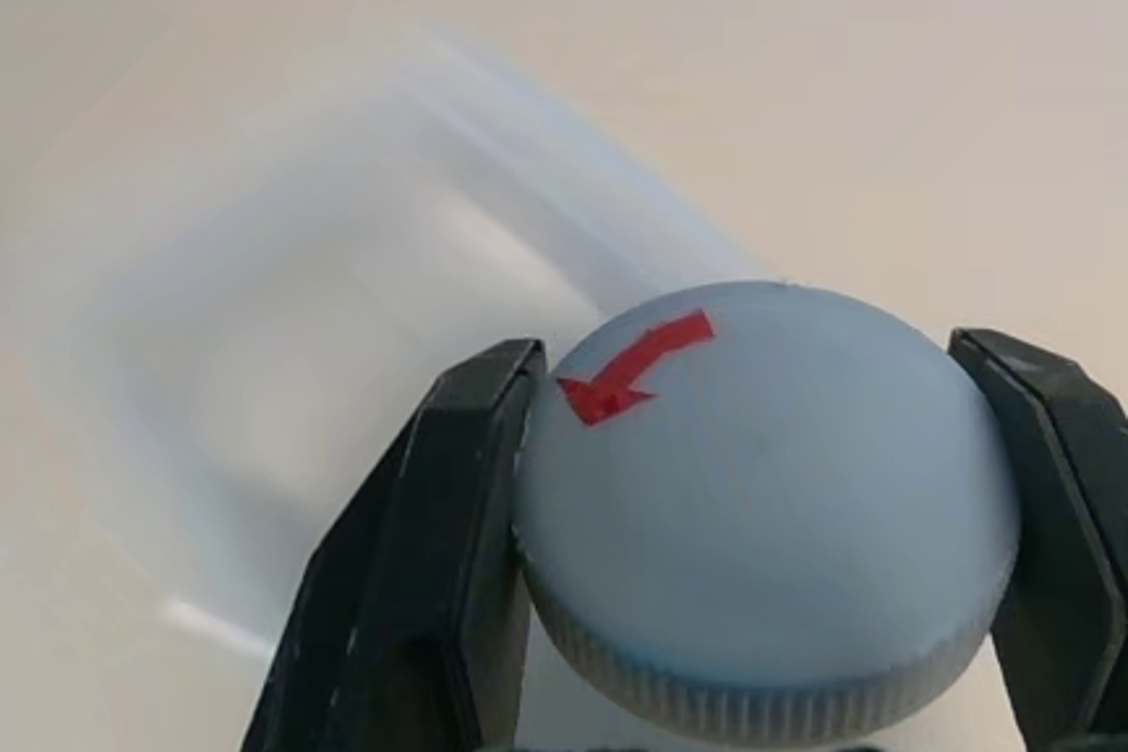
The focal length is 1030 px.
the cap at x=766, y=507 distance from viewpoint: 96 mm.
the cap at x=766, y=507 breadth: 48 mm.
